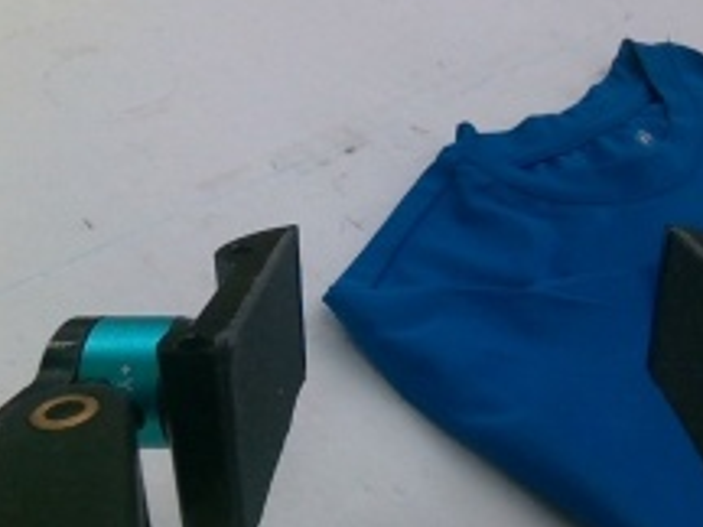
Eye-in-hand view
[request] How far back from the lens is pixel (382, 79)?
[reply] Approximately 30.9cm.
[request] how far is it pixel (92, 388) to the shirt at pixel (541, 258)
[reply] It comes to 17.8cm.
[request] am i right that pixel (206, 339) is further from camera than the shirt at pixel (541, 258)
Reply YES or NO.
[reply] NO
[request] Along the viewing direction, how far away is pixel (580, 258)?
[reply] I'd estimate 23.0cm.
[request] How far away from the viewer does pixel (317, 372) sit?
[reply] The depth is 19.3cm.
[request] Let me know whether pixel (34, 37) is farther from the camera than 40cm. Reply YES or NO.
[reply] NO
